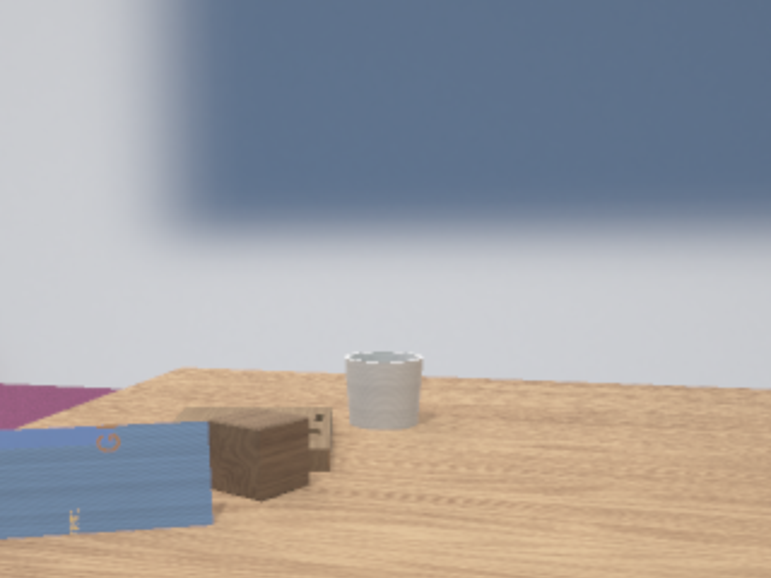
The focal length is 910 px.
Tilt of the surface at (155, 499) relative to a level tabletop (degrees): 66
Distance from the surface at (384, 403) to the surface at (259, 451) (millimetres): 180
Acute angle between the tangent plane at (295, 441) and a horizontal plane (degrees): 90
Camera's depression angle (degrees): 4
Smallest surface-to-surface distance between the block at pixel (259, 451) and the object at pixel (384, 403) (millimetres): 130
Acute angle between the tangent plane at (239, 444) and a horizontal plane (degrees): 90
